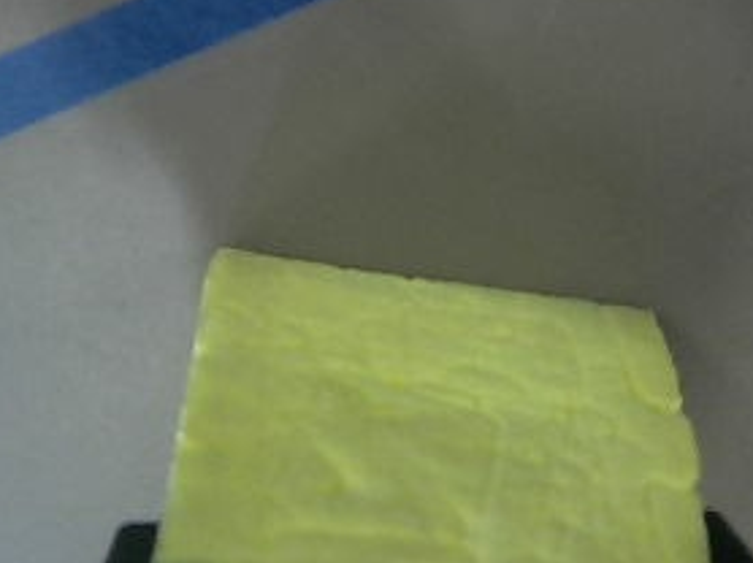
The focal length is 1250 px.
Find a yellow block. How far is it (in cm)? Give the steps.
Pixel: (434, 550)
Edges: (169, 506), (700, 506)
Span in the image = 700 - 169 = 531 px
Actual span: about 5.9 cm
Depth = focal length * actual span / span in the image = 1250 * 5.9 / 531 = 13.9 cm
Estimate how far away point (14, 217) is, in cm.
16.7
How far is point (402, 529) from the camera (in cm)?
12.9
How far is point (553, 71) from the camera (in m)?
0.161
